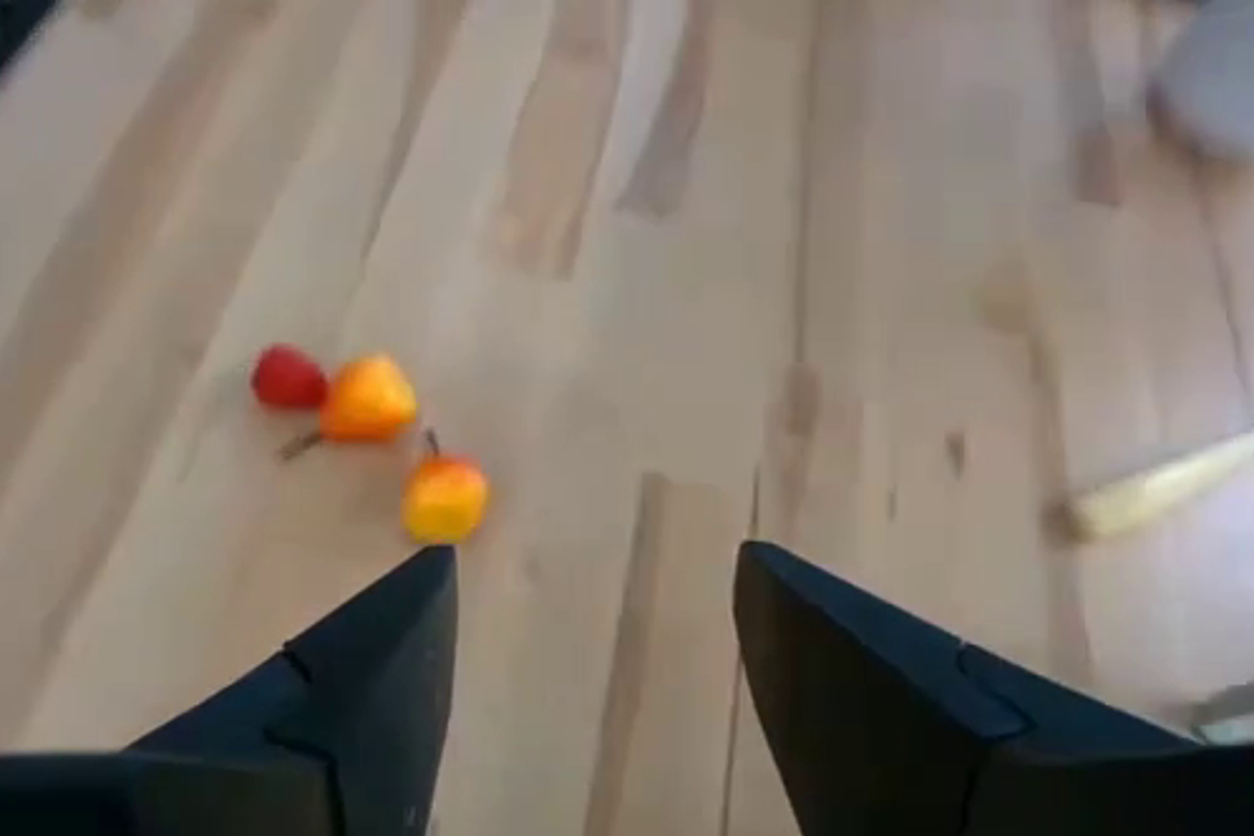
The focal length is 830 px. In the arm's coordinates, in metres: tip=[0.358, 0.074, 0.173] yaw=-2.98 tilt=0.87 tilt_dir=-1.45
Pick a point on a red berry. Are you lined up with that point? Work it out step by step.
Red berry: at (285, 378)
Spot straight below the gripper: (542, 772)
Error right in the picture ≈ -0.095 m
Error up in the picture ≈ 0.130 m
Picture right, in the arm's axes = (cos(yaw), sin(yaw)) = (cos(-2.98), sin(-2.98)) = (-0.987, -0.161)
Picture up, in the arm's axes = (-sin(yaw), cos(yaw)) = (0.161, -0.987)
Move = error right × picture right + error up × picture up = -0.095 × (-0.987, -0.161) + 0.130 × (0.161, -0.987) = (0.115, -0.113) m
Goal = tip + move = (0.358, 0.074) + (0.115, -0.113) = (0.473, -0.039) m
Length of the move = √(0.115² + (-0.113)²) = 0.161 m
Lined up (within 0.02 m)? 0.161 ≥ 0.02, so no
